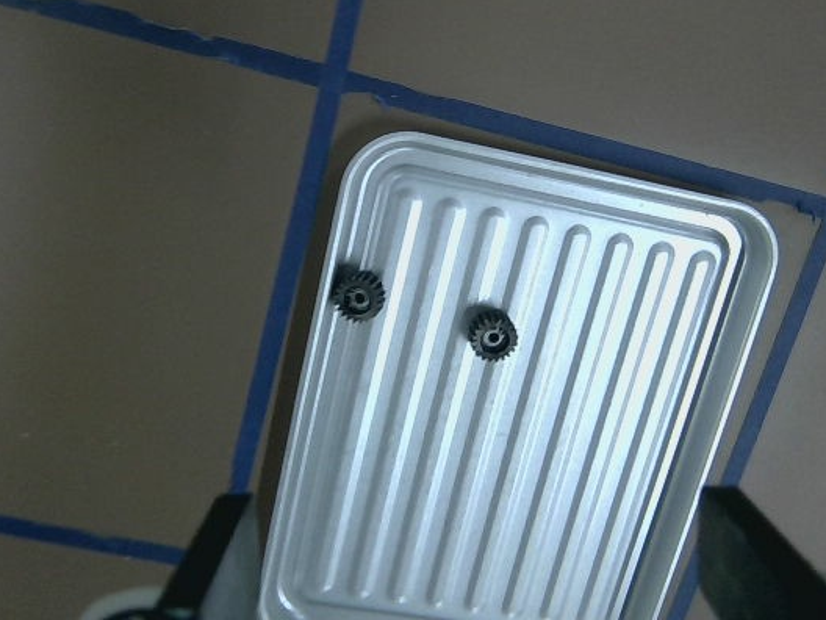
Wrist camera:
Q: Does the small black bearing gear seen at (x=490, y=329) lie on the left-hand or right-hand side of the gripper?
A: right
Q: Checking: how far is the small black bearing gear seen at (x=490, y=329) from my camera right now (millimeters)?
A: 326 millimetres
